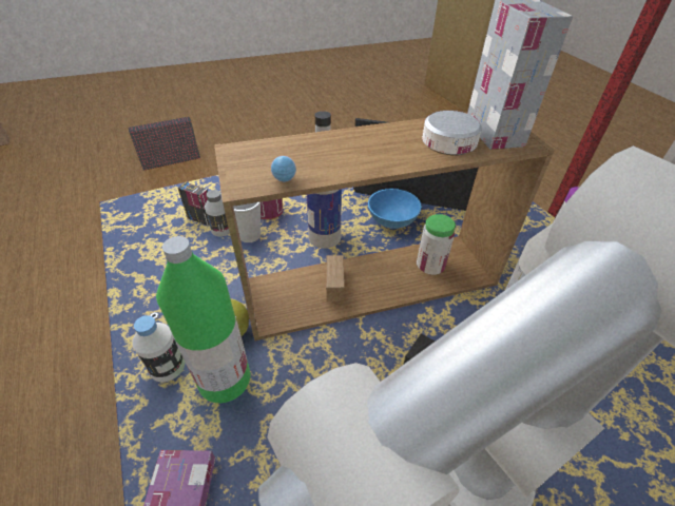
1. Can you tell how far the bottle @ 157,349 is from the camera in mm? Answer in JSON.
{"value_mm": 631}
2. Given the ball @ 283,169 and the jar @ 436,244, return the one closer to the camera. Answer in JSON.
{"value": "ball"}
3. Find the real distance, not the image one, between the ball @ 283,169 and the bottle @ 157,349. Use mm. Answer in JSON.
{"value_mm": 345}
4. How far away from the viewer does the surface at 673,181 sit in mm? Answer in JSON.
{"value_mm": 276}
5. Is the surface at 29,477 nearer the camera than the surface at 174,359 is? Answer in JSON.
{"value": false}
